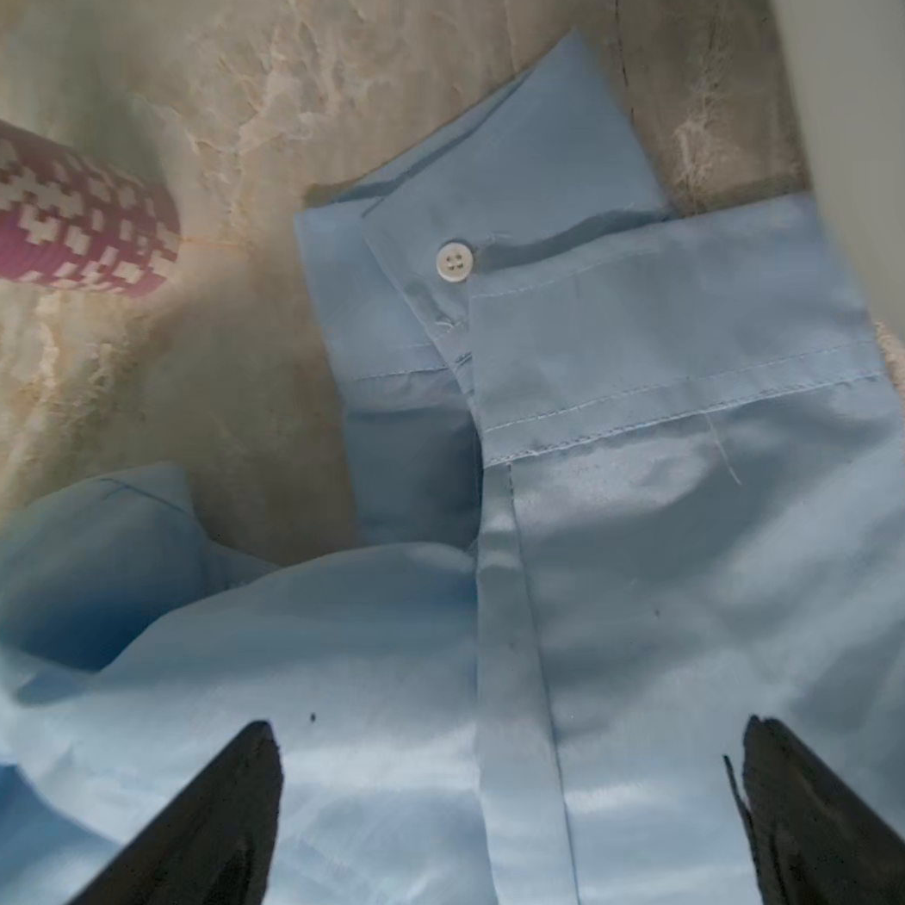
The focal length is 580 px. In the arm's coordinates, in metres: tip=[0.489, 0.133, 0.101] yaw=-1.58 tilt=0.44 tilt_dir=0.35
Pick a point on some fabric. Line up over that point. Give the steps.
Fabric: at (643, 567)
Where the gripper would land: (531, 643)
Offset right in the picture ~ 0.027 m
Offset up in the picture ~ 0.013 m
Picture right, in the arm's axes = (cos(yaw), sin(yaw)) = (cos(-1.58), sin(-1.58)) = (-0.009, -1.000)
Picture up, in the arm's axes = (-sin(yaw), cos(yaw)) = (1.000, -0.009)
Move = offset right * picture right + offset up * picture up = 0.027 * (-0.009, -1.000) + 0.013 * (1.000, -0.009) = (0.013, -0.027) m
Goal = tip + move = (0.489, 0.133) + (0.013, -0.027) = (0.502, 0.106) m
Length of the move = sqrt(0.013**2 + (-0.027)**2) = 0.030 m
Lined up already (within 0.02 m)? 0.030 >= 0.02, so no
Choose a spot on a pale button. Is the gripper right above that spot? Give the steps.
Pale button: at (454, 259)
Where the gripper would land: (531, 643)
Offset right in the picture ~ -0.028 m
Offset up in the picture ~ 0.093 m
Picture right, in the arm's axes = (cos(yaw), sin(yaw)) = (cos(-1.58), sin(-1.58)) = (-0.009, -1.000)
Picture up, in the arm's axes = (-sin(yaw), cos(yaw)) = (1.000, -0.009)
Move = offset right * picture right + offset up * picture up = -0.028 * (-0.009, -1.000) + 0.093 * (1.000, -0.009) = (0.093, 0.027) m
Goal = tip + move = (0.489, 0.133) + (0.093, 0.027) = (0.582, 0.160) m
Length of the move = sqrt(0.093**2 + 0.027**2) = 0.097 m
Lined up (within 0.02 m)? 0.097 >= 0.02, so no
